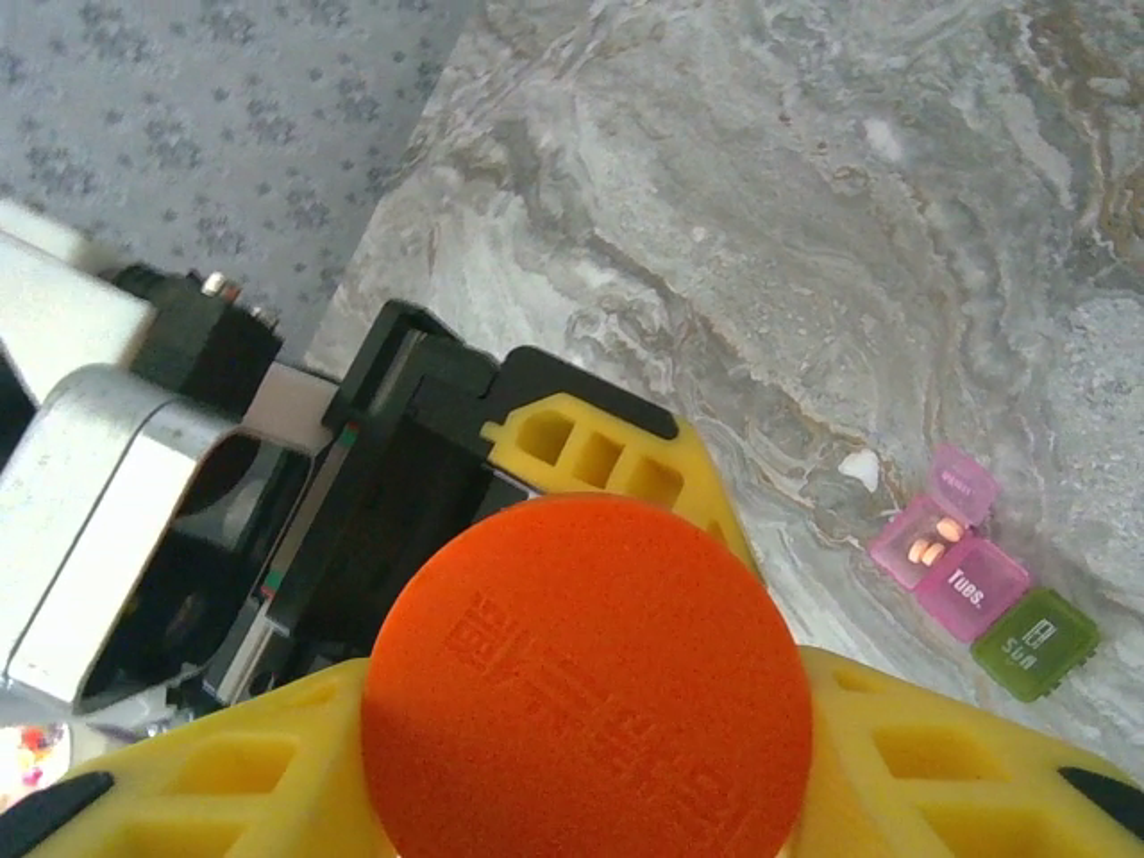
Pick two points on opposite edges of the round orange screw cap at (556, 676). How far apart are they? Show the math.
True size: about 4.7 cm
Opposite edges: (369, 676), (805, 676)
Size in pixels = 805 - 369 = 436 px
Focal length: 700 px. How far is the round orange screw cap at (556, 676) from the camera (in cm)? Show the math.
Depth = focal length * true size / size in pixels = 700 * 4.7 / 436 = 7.5 cm
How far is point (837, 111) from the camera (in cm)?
39.5
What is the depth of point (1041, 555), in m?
0.297
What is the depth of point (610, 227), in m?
0.484
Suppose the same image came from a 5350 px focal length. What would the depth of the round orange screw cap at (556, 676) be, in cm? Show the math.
Depth = focal length * true size / size in pixels = 5350 * 4.7 / 436 = 57.7 cm
